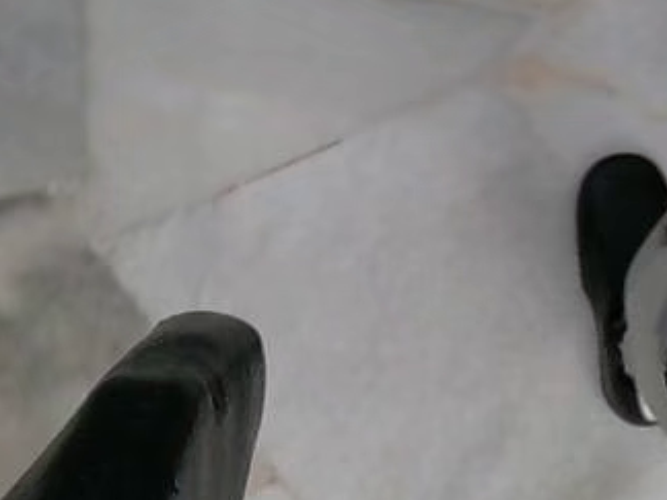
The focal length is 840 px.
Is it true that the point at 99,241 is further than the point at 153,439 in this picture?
Yes

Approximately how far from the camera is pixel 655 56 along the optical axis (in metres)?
0.576

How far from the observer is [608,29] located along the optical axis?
0.581m

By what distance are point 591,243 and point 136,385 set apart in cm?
54.2

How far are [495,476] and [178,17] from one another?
421 millimetres

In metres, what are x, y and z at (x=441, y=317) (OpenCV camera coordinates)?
(0.082, 0.052, 0.621)

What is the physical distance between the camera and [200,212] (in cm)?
65.1

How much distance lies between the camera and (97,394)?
0.251ft

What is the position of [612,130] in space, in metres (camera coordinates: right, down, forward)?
(0.201, -0.086, 0.586)

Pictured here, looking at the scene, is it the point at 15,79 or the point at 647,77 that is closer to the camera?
the point at 647,77

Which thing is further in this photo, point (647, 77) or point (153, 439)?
point (647, 77)

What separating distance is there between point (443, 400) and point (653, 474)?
168 millimetres

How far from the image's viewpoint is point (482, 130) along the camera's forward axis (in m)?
0.604

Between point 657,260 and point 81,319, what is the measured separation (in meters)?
0.504

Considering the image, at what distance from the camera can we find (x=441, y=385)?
24.63 inches

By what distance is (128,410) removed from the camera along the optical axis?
7.2 cm

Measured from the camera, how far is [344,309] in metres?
0.636

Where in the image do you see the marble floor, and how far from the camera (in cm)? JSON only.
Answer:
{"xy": [371, 217], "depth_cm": 62.6}
